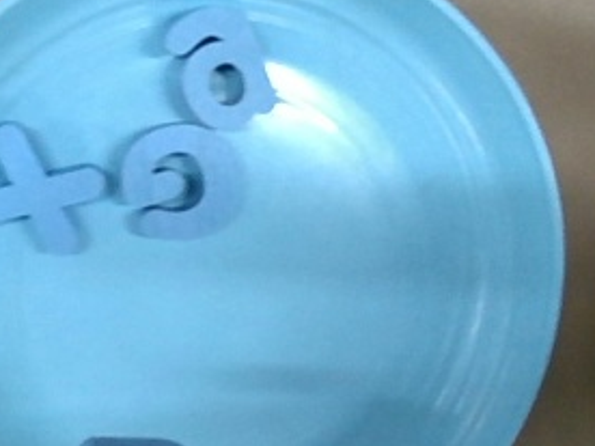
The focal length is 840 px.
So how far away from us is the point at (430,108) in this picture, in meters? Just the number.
0.244

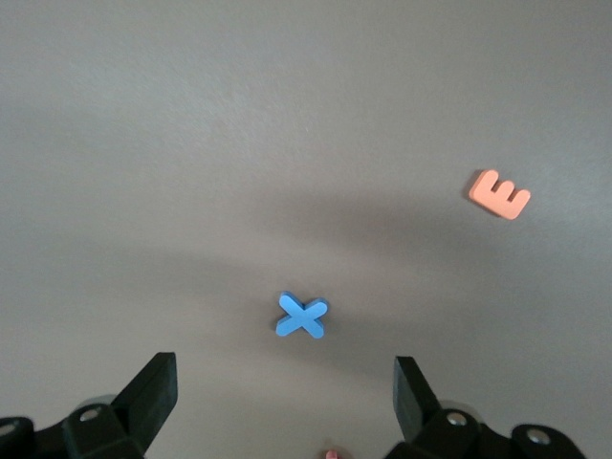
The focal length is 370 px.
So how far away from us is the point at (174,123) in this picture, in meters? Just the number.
0.231

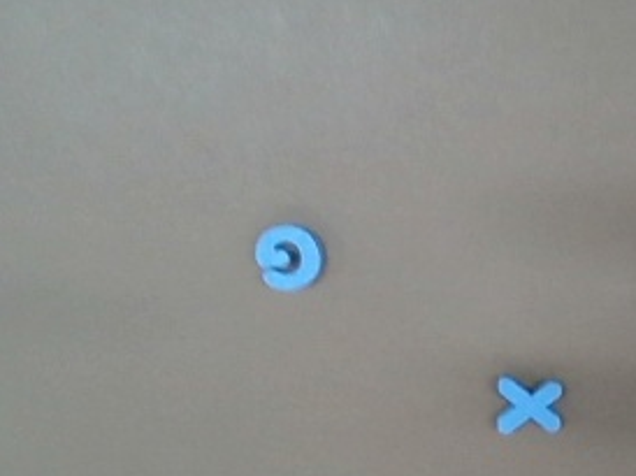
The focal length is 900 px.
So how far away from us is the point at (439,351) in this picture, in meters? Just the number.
0.449

